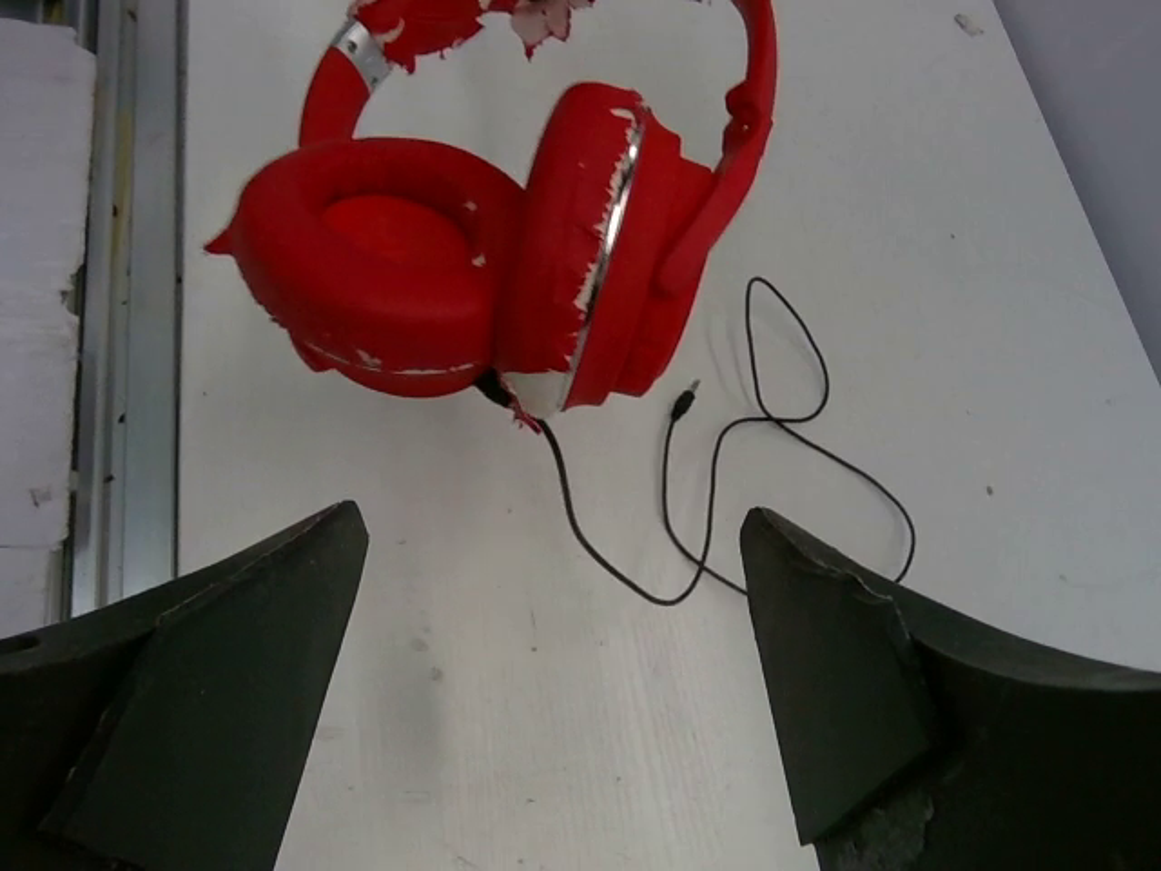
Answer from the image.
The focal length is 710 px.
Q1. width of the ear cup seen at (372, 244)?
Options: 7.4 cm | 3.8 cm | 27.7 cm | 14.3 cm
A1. 7.4 cm

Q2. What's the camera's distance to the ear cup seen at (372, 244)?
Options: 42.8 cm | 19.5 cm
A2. 19.5 cm

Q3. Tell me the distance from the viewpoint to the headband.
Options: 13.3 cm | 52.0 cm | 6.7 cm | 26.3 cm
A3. 26.3 cm

